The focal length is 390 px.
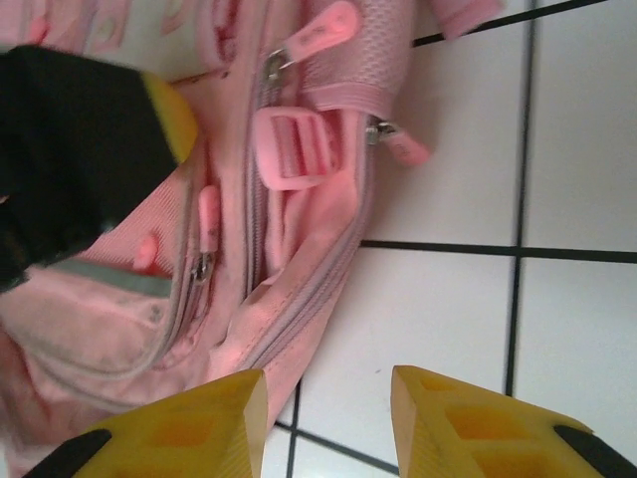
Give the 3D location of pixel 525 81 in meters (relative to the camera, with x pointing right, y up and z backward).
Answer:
(0.086, 0.067, -0.161)

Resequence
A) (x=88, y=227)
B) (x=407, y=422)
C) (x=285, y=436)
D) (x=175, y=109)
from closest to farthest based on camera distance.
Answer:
1. (x=407, y=422)
2. (x=88, y=227)
3. (x=175, y=109)
4. (x=285, y=436)

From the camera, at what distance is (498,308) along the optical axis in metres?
0.16

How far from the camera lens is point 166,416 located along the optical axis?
2.76 inches

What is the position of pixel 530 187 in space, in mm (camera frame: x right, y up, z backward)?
(85, 22, -156)

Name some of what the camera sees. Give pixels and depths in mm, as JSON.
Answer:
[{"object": "buckle", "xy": [291, 147], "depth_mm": 151}]

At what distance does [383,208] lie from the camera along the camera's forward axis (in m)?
0.19

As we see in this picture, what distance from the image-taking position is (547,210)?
15.2 centimetres

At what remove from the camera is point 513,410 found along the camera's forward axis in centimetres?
6.7

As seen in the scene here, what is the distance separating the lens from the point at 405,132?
0.588 ft

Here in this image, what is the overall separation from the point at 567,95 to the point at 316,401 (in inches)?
6.93

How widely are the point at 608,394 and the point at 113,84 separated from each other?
205mm

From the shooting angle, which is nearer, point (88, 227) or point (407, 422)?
point (407, 422)

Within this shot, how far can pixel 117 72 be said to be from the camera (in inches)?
5.56

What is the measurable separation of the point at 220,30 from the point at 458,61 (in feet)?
0.36

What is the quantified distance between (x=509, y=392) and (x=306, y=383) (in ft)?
0.32

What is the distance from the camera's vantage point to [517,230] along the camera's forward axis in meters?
0.16

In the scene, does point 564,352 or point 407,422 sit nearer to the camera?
point 407,422
